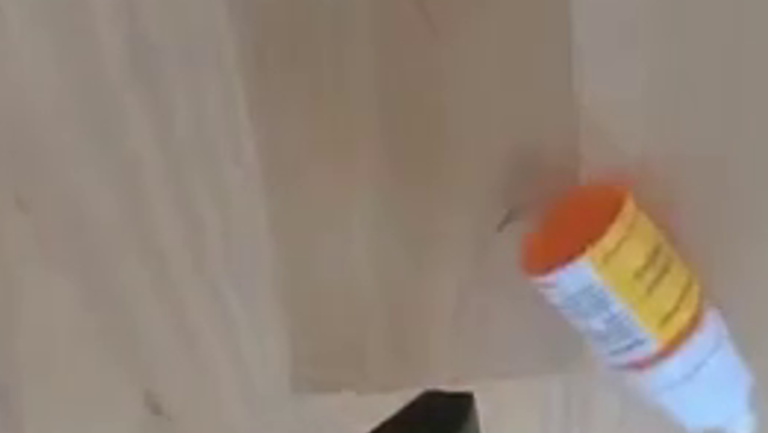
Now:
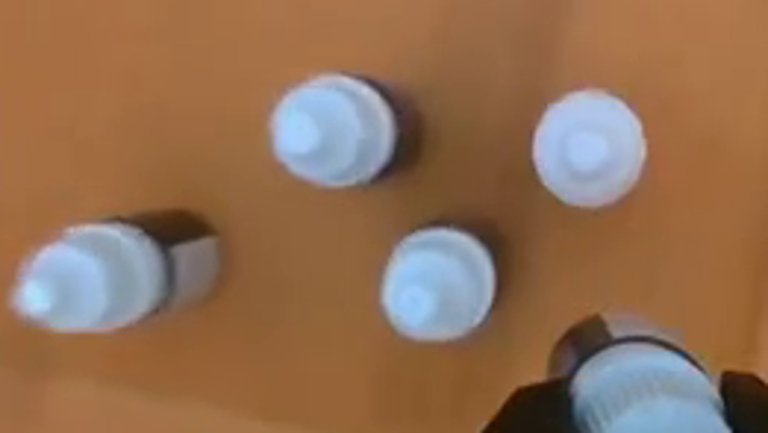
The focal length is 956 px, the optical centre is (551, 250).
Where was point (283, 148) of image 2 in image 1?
out of view
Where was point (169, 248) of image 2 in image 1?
out of view
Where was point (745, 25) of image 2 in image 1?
out of view
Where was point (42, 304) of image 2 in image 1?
out of view
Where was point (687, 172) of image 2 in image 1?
out of view
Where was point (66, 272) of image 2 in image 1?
out of view
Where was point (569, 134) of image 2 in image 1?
out of view
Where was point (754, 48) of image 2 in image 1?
out of view
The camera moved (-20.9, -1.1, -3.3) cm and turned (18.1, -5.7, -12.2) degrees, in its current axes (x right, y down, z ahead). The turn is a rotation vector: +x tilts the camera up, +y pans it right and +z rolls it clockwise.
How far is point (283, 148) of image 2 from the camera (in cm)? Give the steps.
In image 1: out of view, so can't triangulate
Estimated depth ≈ 14.1 cm
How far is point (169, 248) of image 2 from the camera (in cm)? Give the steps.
In image 1: out of view, so can't triangulate
Estimated depth ≈ 15.7 cm
